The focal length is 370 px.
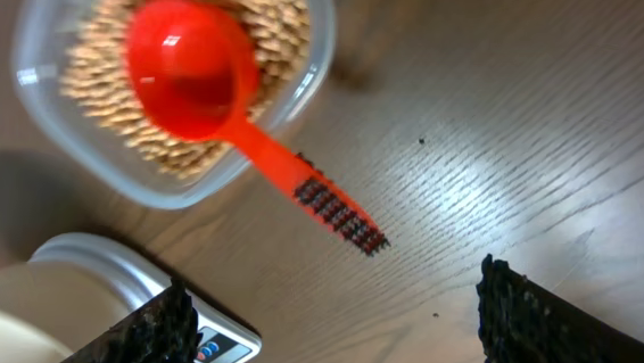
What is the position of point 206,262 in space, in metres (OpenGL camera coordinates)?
(-0.104, -0.073, -0.336)

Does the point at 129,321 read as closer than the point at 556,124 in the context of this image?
Yes

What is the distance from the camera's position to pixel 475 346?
3.36 inches

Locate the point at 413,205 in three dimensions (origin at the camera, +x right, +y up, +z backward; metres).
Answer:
(0.065, -0.017, -0.260)

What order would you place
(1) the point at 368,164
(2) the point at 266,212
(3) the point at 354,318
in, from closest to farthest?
(1) the point at 368,164 < (2) the point at 266,212 < (3) the point at 354,318

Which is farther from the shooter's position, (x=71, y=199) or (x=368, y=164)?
(x=71, y=199)

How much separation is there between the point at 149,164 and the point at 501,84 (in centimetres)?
20.7

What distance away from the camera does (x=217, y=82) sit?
0.184m

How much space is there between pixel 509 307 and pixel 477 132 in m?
0.168

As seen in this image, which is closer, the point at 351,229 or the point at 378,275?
the point at 351,229

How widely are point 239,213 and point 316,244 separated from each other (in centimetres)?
6.7

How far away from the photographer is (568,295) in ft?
0.889

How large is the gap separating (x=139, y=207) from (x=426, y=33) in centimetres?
26.6

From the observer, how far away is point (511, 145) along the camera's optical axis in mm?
224

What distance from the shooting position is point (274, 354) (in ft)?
1.263

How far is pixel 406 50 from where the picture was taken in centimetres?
20.9

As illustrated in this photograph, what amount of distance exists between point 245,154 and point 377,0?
11.1 cm

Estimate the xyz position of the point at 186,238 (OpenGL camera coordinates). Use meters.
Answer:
(-0.119, -0.050, -0.326)

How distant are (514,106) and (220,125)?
0.543 ft

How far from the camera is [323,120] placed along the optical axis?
242mm

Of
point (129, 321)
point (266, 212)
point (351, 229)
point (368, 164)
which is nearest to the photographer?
point (129, 321)

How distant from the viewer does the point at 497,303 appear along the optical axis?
0.261 feet

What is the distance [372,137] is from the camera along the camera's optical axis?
24.0cm
